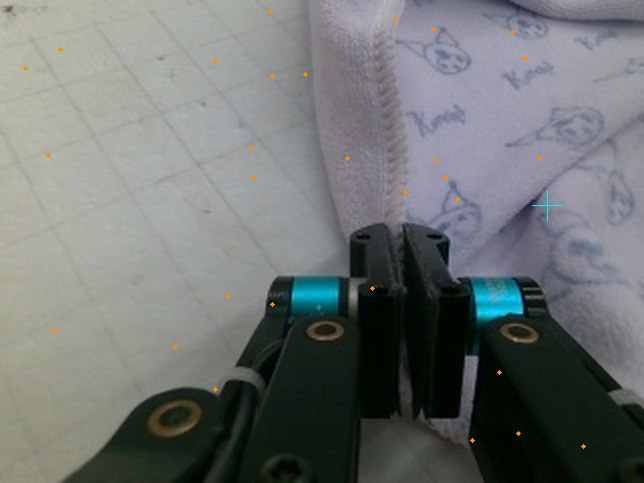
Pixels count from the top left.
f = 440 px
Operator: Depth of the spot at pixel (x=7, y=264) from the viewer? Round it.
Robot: around 11 cm
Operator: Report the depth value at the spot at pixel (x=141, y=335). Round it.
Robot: around 10 cm
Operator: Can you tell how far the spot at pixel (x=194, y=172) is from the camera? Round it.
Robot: around 13 cm
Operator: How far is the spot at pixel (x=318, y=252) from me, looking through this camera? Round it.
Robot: around 12 cm
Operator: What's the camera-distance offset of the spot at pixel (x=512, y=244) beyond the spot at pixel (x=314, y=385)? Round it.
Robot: around 6 cm
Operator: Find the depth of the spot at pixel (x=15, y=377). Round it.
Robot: around 9 cm
